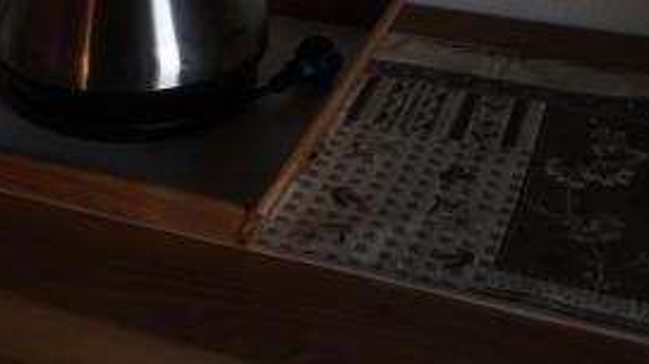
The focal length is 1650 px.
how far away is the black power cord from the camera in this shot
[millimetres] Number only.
1122
